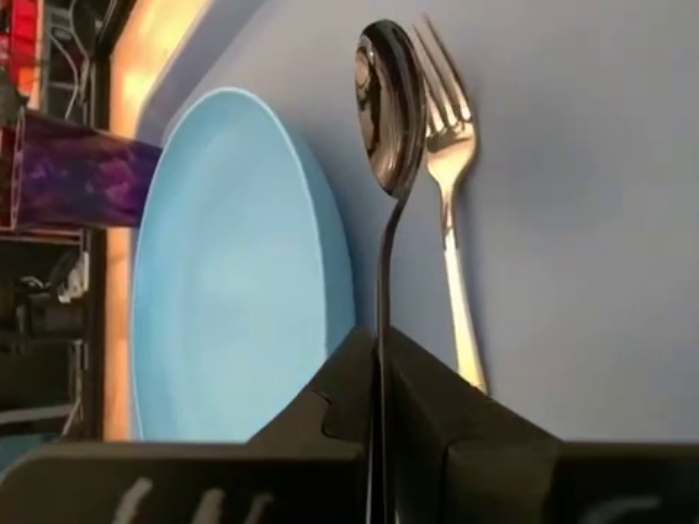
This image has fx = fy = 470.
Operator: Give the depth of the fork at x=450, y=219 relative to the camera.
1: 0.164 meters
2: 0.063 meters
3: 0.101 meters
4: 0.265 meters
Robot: 1
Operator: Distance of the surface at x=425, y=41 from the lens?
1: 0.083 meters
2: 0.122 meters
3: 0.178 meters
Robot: 3
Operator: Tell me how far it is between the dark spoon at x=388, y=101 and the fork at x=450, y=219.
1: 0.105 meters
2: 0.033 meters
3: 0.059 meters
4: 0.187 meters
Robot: 3
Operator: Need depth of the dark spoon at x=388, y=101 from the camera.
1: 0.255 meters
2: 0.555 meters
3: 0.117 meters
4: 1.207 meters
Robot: 3
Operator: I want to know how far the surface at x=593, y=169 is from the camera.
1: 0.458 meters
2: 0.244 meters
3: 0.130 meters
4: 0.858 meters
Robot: 3
